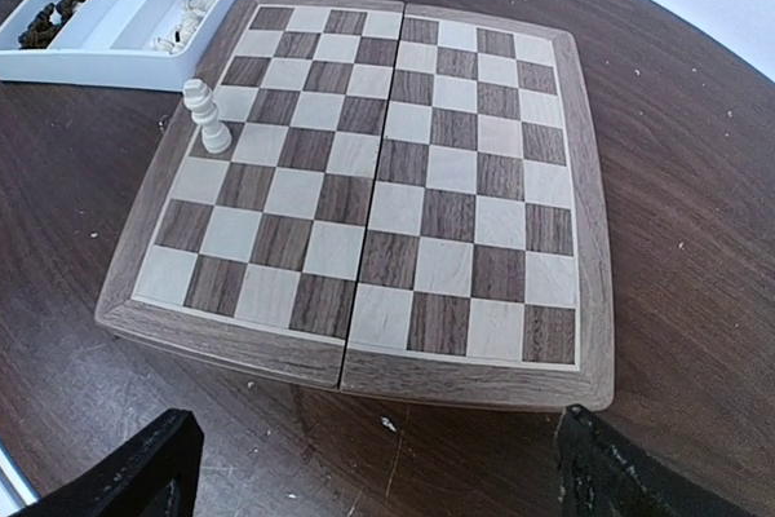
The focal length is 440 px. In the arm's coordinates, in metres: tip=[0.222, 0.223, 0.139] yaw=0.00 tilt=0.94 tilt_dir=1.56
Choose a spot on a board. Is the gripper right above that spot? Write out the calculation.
Board: at (394, 234)
Going straight down, the gripper lands at: (374, 438)
Error right in the image ≈ 0.012 m
Error up in the image ≈ 0.104 m
Image right, in the arm's axes = (cos(yaw), sin(yaw)) = (cos(0.00), sin(0.00)) = (1.000, 0.000)
Image up, in the arm's axes = (-sin(yaw), cos(yaw)) = (0.000, 1.000)
Move = error right * image right + error up * image up = 0.012 * (1.000, 0.000) + 0.104 * (0.000, 1.000) = (0.012, 0.104) m
New position = tip + move = (0.222, 0.223) + (0.012, 0.104) = (0.234, 0.327) m
Distance to move = sqrt(0.012^2 + 0.104^2) = 0.105 m
Lined up (within 0.02 m)? 0.105 >= 0.02, so no
